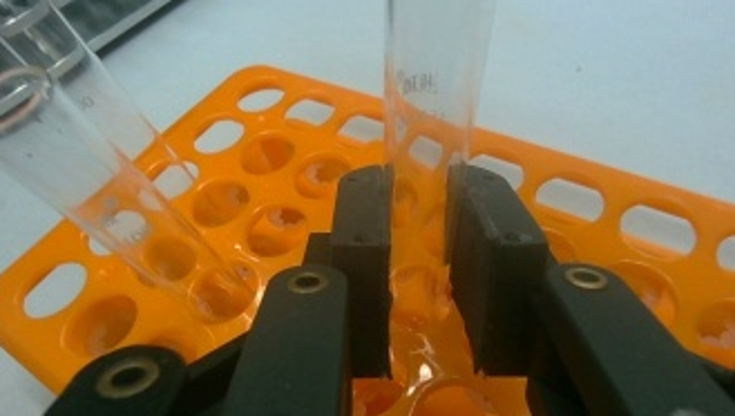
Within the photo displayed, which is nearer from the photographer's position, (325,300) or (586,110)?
(325,300)

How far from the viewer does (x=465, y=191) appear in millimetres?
91

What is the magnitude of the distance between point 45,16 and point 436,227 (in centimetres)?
10.0

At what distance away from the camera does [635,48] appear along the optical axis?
0.238 m

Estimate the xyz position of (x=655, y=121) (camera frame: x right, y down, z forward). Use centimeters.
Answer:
(12.4, -3.7, 20.4)

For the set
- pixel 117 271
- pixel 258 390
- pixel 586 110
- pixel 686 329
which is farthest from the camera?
pixel 586 110

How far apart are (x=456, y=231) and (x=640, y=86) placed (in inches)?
7.08

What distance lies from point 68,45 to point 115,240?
5.6 centimetres

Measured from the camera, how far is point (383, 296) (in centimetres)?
7.9

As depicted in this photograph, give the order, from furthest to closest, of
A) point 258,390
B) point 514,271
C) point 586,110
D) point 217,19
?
point 217,19 > point 586,110 > point 514,271 > point 258,390

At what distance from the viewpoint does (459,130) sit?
0.077 m

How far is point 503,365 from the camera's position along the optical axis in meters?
0.081

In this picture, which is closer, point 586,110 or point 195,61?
point 586,110

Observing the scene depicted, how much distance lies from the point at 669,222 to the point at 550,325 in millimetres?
132

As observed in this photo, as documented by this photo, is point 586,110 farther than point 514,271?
Yes

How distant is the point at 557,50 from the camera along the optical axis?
245mm

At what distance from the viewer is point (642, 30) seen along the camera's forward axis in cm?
24.5

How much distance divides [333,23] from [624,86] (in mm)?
165

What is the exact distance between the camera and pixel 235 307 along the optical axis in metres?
0.123

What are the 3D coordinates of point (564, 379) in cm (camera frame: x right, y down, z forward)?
(2.9, 2.5, 7.0)

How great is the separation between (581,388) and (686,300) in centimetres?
6.4

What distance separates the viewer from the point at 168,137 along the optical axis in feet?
0.554

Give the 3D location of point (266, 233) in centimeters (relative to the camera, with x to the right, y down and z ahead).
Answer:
(-2.8, 0.7, 13.8)
